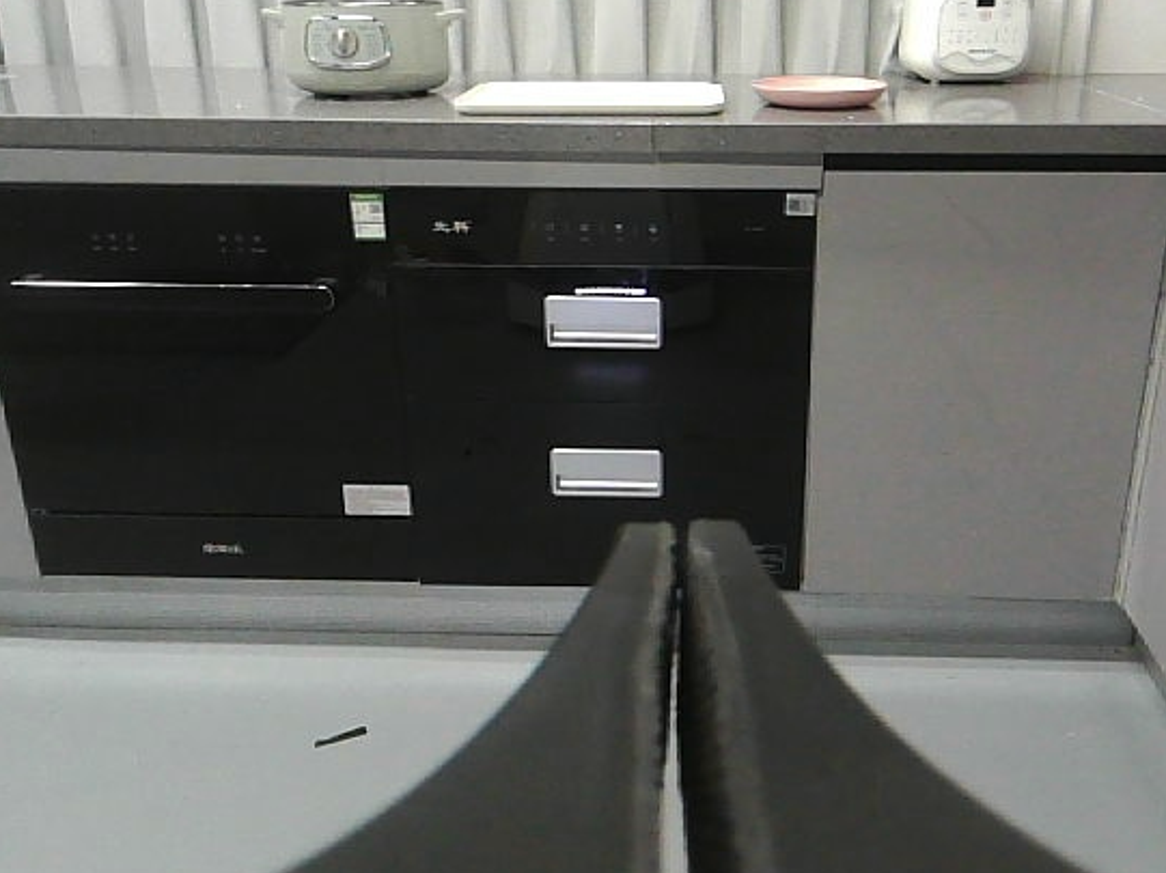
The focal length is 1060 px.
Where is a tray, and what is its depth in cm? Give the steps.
Position in the image: (591, 98)
Opposite edges: (455, 99), (725, 99)
Size in pixels = 725 - 455 = 270 px
Actual size ≈ 38.1 cm
Distance from the camera = focal length × actual size / size in pixels = 1060 × 38.1 / 270 = 149.6 cm
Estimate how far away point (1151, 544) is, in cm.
147.8
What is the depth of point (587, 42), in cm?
198.9
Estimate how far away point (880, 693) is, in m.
1.560
